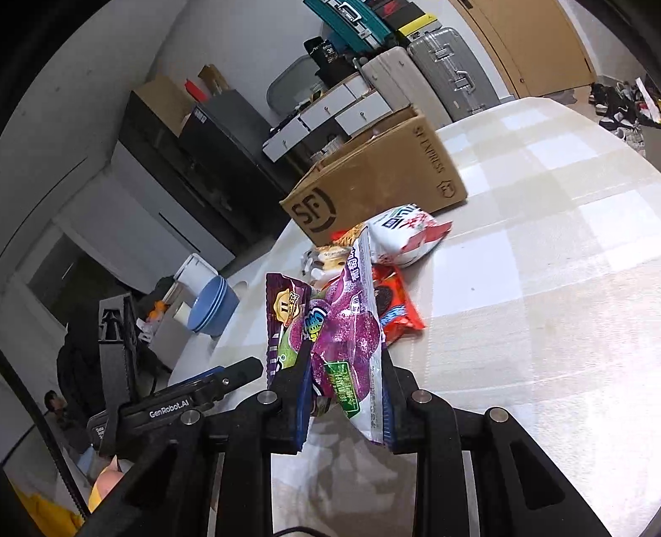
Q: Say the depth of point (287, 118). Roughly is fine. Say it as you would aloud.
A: one hundred eighty-two centimetres
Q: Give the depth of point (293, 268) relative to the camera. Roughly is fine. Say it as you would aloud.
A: forty-eight centimetres
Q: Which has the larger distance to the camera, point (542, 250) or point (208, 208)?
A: point (208, 208)
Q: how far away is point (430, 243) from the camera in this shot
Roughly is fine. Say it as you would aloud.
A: twenty-four centimetres
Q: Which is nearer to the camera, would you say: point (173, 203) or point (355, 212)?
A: point (355, 212)
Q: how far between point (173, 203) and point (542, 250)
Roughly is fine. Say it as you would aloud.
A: three hundred seventy-three centimetres
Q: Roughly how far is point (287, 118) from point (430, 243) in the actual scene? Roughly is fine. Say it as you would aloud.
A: two hundred three centimetres
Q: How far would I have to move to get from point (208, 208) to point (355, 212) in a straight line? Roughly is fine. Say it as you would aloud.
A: three hundred three centimetres
